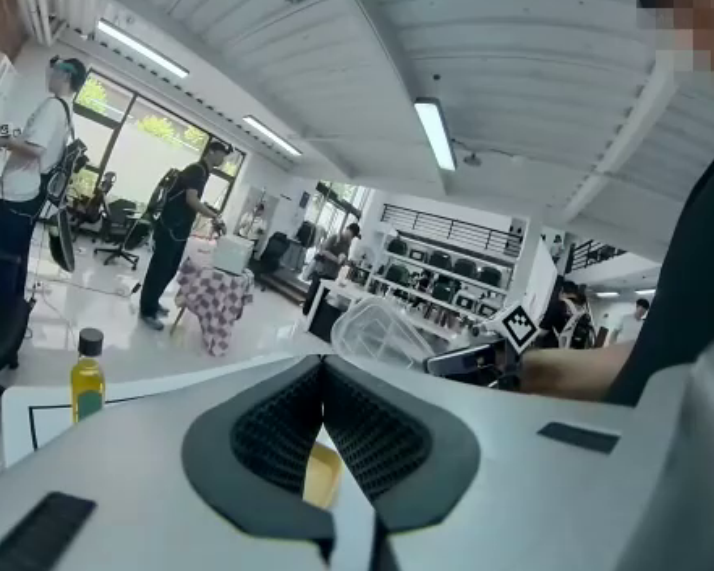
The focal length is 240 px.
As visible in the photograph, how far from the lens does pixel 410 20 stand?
115.6cm

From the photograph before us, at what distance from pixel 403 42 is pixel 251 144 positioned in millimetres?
4038

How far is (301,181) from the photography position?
4985 millimetres

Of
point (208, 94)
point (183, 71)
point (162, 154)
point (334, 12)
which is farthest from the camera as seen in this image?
point (162, 154)

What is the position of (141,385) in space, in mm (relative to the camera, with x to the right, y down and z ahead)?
(-456, 246, 415)

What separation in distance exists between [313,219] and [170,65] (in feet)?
12.155

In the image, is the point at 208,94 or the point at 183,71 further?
the point at 208,94

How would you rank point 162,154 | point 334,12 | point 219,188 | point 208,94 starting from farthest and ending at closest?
point 219,188
point 162,154
point 208,94
point 334,12

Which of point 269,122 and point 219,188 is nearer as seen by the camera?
point 269,122

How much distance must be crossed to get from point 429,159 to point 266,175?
10.754ft

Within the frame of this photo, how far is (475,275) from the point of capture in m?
3.524

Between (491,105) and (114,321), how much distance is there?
4.029 metres

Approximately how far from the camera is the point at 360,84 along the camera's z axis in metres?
2.075

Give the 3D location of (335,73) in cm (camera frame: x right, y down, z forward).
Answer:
(-15.8, -219.4, 196.0)

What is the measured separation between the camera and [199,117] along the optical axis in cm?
342.4

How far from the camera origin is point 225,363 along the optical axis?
1.987 meters

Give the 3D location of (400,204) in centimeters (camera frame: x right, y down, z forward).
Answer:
(109.9, -194.0, 574.4)

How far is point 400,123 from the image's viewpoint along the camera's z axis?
265.4cm

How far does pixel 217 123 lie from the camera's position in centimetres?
368.0

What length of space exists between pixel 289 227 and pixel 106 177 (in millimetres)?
3608

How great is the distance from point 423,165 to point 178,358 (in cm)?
412.1

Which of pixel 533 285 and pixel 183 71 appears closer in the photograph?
pixel 183 71

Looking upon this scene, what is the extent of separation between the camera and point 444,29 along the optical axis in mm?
1174
